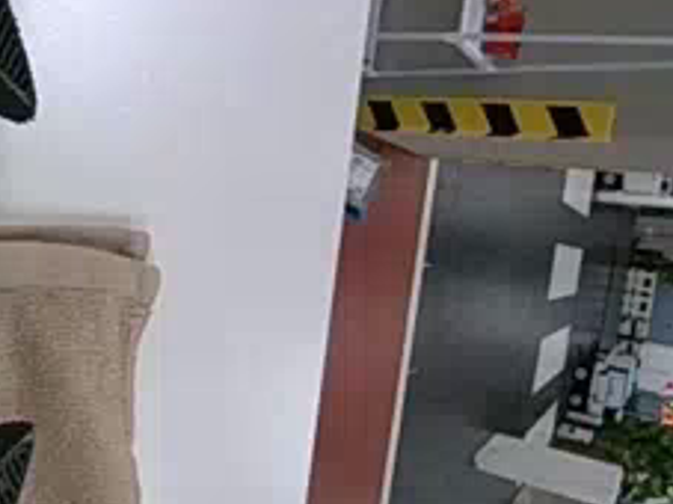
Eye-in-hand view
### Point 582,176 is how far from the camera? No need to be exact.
710 cm

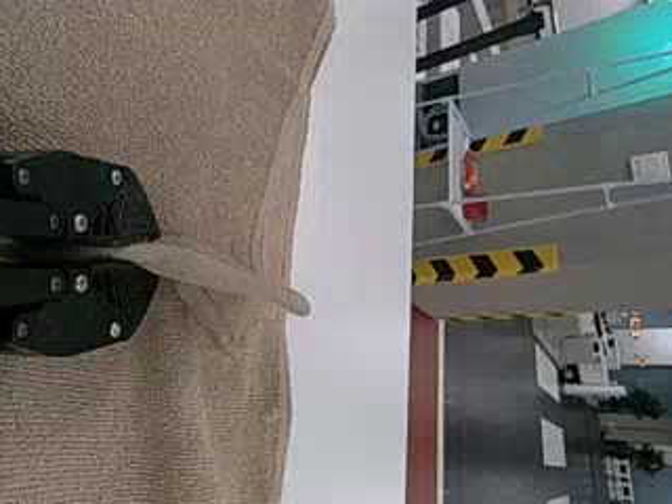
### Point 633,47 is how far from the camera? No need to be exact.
208 cm

